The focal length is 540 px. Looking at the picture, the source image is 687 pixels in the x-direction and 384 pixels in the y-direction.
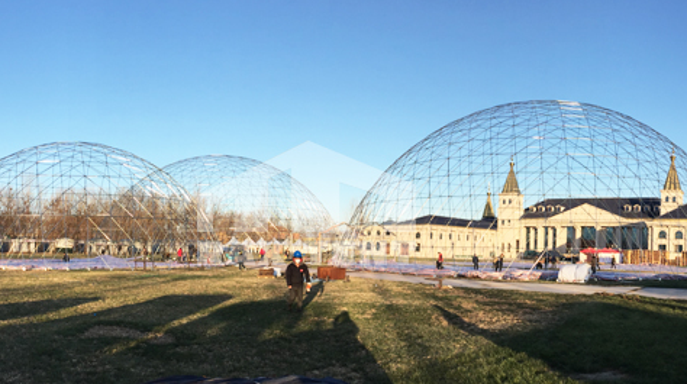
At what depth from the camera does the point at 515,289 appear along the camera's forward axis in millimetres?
22860

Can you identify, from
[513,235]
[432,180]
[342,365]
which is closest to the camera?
[342,365]

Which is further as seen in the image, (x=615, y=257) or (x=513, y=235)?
(x=513, y=235)

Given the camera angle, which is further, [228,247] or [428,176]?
[228,247]

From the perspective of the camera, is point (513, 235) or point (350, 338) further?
point (513, 235)

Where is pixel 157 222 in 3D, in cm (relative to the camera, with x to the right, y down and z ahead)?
(-1365, 223, 3919)

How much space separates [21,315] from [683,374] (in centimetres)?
1396

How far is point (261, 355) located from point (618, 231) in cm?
5206

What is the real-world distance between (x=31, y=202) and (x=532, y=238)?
52330 mm

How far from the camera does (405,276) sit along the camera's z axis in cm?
3087

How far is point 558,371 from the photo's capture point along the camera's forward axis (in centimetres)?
860

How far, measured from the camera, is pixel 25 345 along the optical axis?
9785 millimetres

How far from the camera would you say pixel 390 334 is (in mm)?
11960

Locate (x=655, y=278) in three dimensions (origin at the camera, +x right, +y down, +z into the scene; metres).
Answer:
(16.98, 4.74, 30.30)

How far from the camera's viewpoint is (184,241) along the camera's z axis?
4045cm

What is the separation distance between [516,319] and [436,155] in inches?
962

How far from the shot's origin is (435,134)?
39.0 meters

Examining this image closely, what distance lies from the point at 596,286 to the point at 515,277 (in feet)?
13.6

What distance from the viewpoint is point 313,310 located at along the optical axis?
1544 cm

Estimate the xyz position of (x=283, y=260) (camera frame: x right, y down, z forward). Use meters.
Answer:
(-5.28, 5.97, 47.30)

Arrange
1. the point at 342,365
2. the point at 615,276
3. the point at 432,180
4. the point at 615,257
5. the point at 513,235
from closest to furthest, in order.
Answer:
the point at 342,365 < the point at 615,276 < the point at 432,180 < the point at 615,257 < the point at 513,235

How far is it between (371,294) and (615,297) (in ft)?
27.7

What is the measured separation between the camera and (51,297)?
16.7m
